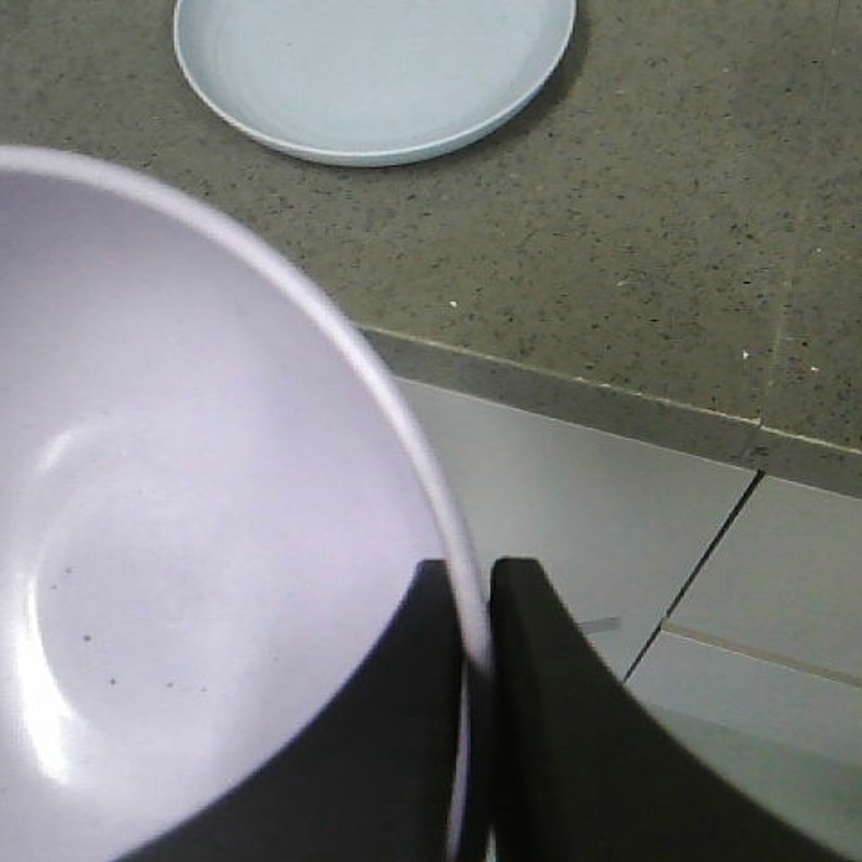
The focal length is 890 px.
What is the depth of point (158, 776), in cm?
15.9
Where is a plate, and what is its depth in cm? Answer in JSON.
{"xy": [334, 81], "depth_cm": 51.8}
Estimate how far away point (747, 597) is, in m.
0.62
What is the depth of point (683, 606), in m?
0.68
